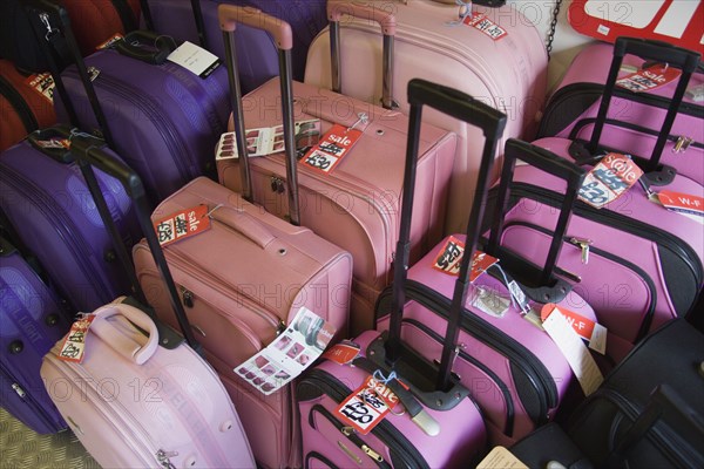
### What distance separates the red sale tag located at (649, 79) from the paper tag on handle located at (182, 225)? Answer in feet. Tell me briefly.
The distance is about 3.4 feet.

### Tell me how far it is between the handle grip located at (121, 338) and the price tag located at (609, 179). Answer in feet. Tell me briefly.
About 3.3 feet apart.

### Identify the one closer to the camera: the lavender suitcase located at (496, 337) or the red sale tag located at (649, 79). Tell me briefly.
the lavender suitcase

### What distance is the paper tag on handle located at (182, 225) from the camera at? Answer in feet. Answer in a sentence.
The paper tag on handle located at (182, 225) sits about 5.6 feet away.

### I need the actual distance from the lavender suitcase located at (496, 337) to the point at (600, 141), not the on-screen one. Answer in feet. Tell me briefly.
I get 1.8 feet.

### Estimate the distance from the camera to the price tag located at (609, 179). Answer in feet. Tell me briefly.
That's 5.3 feet.

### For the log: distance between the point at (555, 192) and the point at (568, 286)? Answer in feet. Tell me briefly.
It's about 0.7 feet.

